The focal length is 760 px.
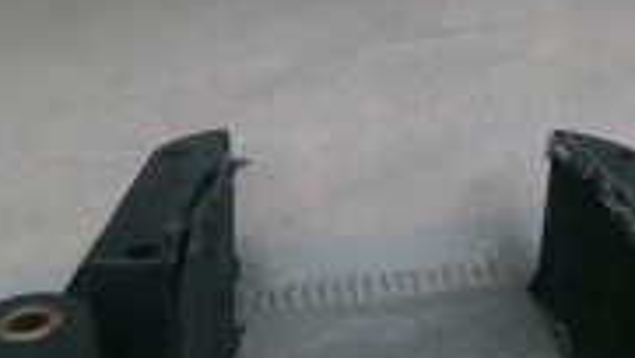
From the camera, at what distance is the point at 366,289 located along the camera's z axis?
0.110 m

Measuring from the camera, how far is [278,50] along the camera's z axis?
0.429 feet

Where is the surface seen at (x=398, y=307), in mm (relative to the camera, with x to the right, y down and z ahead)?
(11, 18, 109)

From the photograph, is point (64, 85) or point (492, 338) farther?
point (64, 85)

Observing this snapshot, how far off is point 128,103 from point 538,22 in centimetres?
7.3

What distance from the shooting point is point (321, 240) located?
0.364 feet

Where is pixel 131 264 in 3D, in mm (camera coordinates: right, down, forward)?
(-17, 8, 68)

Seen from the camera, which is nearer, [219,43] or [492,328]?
[492,328]

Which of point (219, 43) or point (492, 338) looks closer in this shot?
point (492, 338)

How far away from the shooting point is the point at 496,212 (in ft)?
0.338

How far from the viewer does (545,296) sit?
9.4cm

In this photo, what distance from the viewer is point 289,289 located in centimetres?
10.4

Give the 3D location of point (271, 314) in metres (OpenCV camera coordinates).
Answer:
(-0.006, 0.018, 0.101)

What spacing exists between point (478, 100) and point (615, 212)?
50mm

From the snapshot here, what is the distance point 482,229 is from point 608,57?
0.049m

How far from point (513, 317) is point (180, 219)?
1.77 inches

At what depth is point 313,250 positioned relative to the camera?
0.108 meters

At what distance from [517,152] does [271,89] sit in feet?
0.138

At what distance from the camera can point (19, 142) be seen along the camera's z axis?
0.122 meters

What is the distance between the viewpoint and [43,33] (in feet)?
0.434
